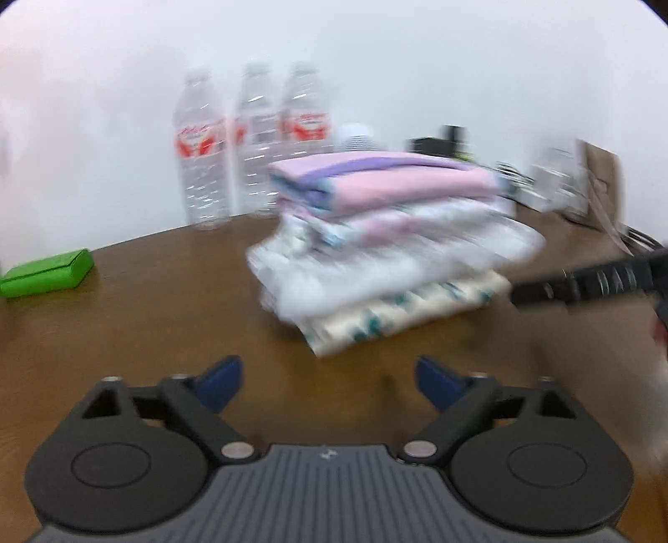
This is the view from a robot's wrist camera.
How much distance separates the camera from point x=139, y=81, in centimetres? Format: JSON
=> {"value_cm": 29.4}
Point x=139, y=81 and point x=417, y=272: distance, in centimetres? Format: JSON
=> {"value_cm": 41.1}
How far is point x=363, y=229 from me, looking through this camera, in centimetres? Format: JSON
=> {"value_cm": 15.6}
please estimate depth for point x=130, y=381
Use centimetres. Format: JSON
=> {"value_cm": 16.4}
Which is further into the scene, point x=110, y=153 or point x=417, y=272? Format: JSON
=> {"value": "point x=110, y=153"}
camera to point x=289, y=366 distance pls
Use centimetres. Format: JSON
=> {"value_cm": 18.3}
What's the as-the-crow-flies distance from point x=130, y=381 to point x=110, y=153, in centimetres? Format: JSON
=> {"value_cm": 33.3}
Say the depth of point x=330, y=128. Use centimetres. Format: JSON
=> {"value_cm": 40.4}
